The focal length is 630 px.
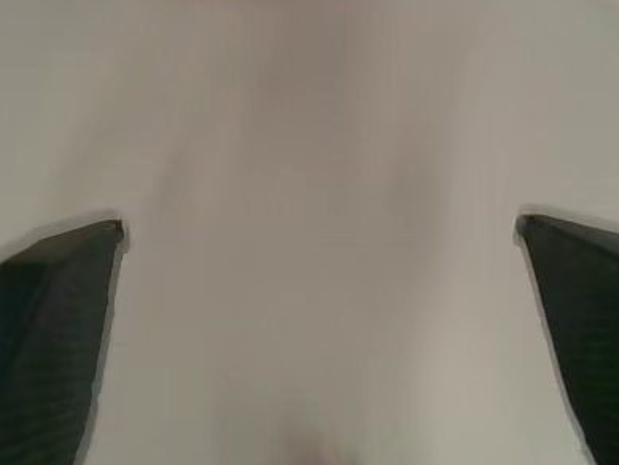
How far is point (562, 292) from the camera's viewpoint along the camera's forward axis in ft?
0.30

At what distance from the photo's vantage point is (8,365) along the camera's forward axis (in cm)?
6.1

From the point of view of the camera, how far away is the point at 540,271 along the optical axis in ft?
0.32

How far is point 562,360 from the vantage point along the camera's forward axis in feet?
0.30

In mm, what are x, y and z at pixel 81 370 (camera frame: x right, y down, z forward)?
(-29, 17, 81)

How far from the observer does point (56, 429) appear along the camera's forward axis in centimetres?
7.2

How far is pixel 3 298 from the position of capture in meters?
0.07

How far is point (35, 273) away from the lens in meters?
0.07

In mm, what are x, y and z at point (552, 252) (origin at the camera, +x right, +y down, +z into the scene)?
(36, 3, 94)

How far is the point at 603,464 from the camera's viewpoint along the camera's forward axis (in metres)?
0.08

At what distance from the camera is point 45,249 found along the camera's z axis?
7.9cm
